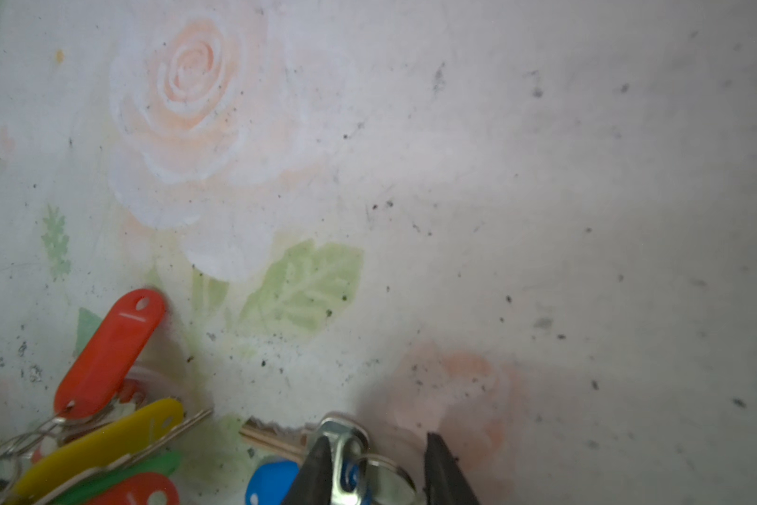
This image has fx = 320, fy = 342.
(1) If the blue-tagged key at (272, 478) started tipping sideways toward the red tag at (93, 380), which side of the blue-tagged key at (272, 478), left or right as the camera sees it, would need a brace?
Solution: left
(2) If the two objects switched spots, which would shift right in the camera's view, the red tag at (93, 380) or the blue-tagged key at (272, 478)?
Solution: the red tag
